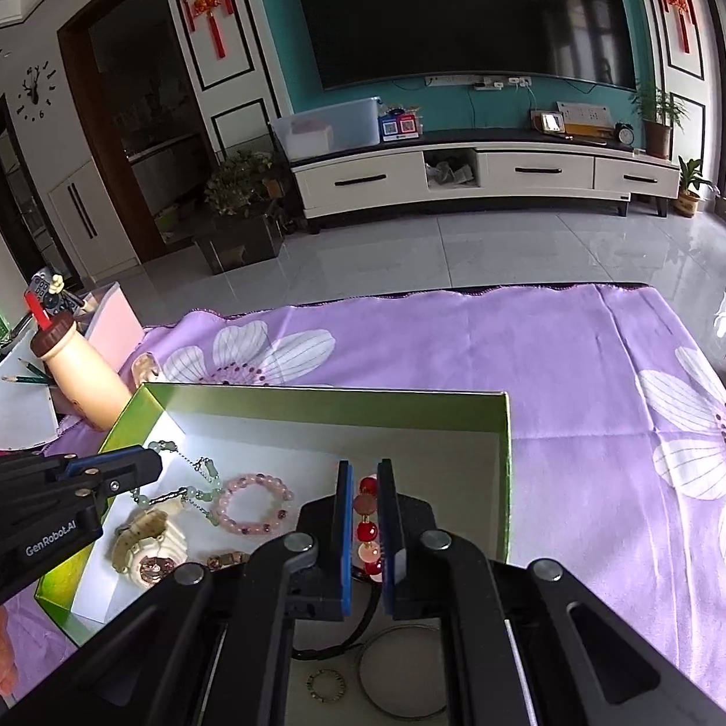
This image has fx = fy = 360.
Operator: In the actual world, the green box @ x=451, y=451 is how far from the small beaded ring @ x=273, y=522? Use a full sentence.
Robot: The small beaded ring @ x=273, y=522 lies at a distance from the green box @ x=451, y=451 of about 5.1 inches.
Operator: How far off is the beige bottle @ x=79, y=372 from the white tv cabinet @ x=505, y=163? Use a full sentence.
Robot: From the white tv cabinet @ x=505, y=163 to the beige bottle @ x=79, y=372 it is 65.9 inches.
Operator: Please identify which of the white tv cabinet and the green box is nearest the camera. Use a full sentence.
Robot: Comparing how far the white tv cabinet and the green box are from the camera, the nearer is the green box.
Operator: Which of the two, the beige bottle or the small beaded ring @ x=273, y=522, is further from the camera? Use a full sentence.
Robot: Between the beige bottle and the small beaded ring @ x=273, y=522, the object deeper in the scene is the beige bottle.
